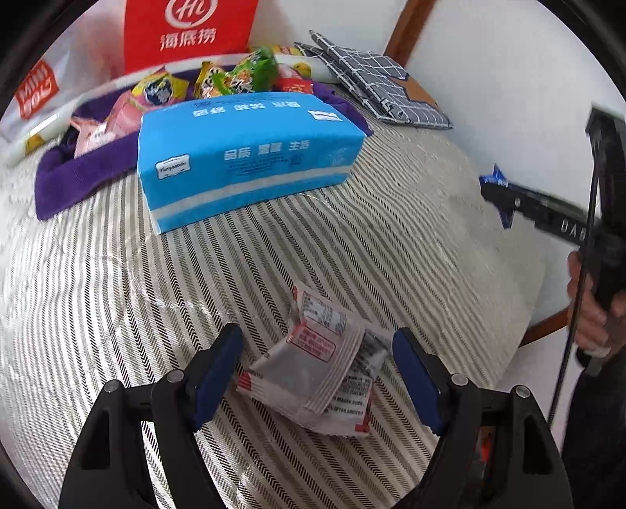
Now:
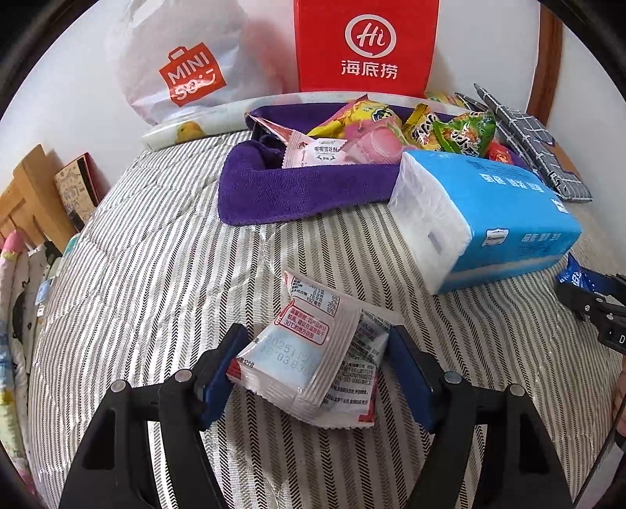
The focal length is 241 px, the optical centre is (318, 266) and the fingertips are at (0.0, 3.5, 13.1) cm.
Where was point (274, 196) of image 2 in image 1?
[61, 188]
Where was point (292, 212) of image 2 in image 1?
[73, 197]
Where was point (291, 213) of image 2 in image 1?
[73, 198]
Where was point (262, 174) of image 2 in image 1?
[50, 174]
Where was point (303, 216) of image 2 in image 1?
[81, 198]
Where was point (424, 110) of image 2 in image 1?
[207, 66]
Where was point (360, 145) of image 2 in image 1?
[118, 123]
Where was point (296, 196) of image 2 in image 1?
[73, 183]
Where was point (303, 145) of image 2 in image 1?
[89, 136]
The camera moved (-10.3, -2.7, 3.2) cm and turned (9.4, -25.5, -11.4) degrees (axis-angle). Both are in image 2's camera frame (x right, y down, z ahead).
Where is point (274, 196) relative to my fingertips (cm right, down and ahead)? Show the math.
In image 1: (61, 188)
Lens distortion: too large to triangulate
Depth by eye ≈ 16.2 cm
Right of the camera ≈ -3.1 cm
Down from the camera ≈ -4.9 cm
Offset = (right, down, depth) − fingertips = (-3.1, -4.9, 16.2) − (0.0, 3.5, 13.1) = (-3.1, -8.4, 3.1) cm
If I closed now, would that point be between the fingertips? no
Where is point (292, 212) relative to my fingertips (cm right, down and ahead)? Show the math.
In image 1: (73, 197)
Lens distortion: too large to triangulate
Depth by eye ≈ 17.1 cm
Right of the camera = (x − centre x) × depth / focal length = (292 − 318) × 17.1 / 241 = -1.8 cm
Down from the camera = (y − centre y) × depth / focal length = (212 − 266) × 17.1 / 241 = -3.8 cm
Offset = (right, down, depth) − fingertips = (-1.8, -3.8, 17.1) − (0.0, 3.5, 13.1) = (-1.8, -7.3, 4.0) cm
If I closed now, would that point be between the fingertips? no
